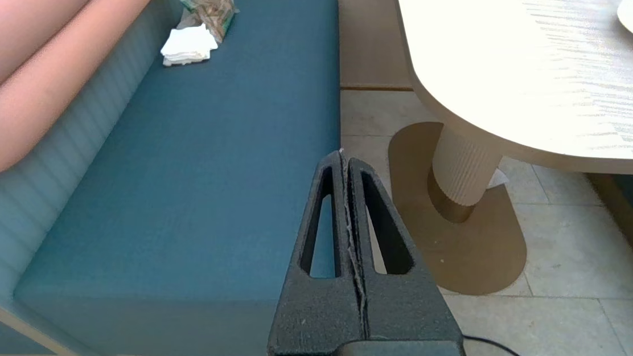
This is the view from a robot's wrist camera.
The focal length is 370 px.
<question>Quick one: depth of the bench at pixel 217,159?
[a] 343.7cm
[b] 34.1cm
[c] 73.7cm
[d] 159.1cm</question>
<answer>c</answer>
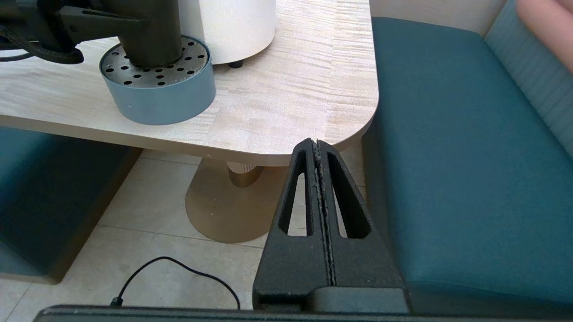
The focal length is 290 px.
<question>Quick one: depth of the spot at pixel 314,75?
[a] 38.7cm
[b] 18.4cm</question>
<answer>a</answer>
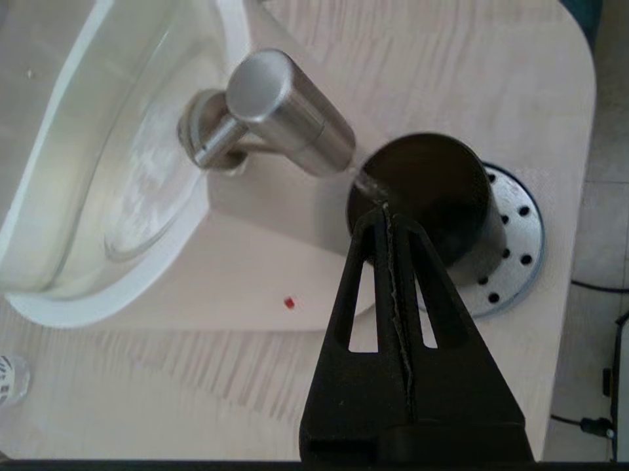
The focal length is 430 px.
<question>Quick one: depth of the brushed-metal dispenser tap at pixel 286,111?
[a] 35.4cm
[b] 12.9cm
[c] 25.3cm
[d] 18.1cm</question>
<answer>b</answer>
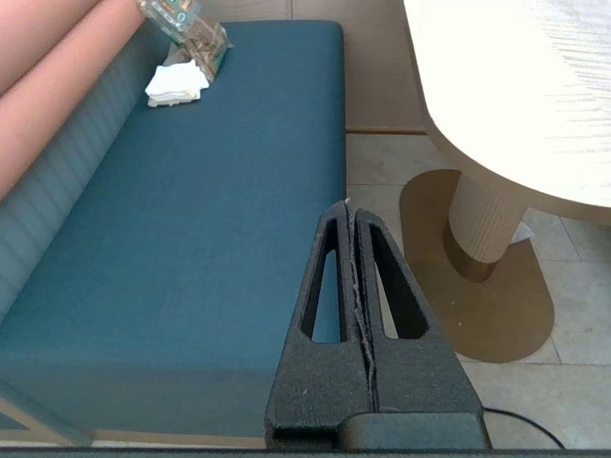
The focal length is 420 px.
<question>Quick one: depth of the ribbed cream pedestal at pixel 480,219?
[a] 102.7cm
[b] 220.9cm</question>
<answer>a</answer>
